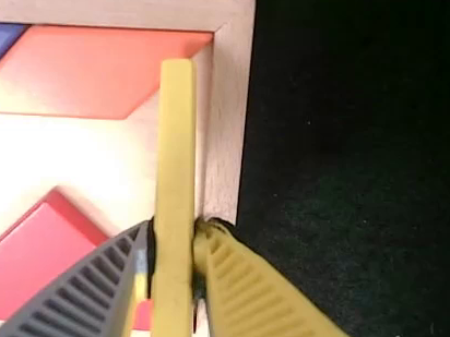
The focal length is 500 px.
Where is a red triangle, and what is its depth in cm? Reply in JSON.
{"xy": [24, 267], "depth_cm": 16.7}
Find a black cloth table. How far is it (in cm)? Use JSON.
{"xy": [394, 124], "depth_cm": 14.1}
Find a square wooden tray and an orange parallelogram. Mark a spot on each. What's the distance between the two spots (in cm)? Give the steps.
Square wooden tray: at (227, 70), depth ~ 13.5 cm
Orange parallelogram: at (83, 70), depth ~ 13.9 cm
Difference in the image plane ~ 4.0 cm
Depth difference = 13.9 - 13.5 = 0.4 cm
Straight-line distance = sqrt(difference in the image plane**2 + depth difference**2) = sqrt(4.0**2 + 0.4**2) = 4.0 cm
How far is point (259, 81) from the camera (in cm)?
13.9
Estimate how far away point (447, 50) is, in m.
0.13
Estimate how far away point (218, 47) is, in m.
0.13
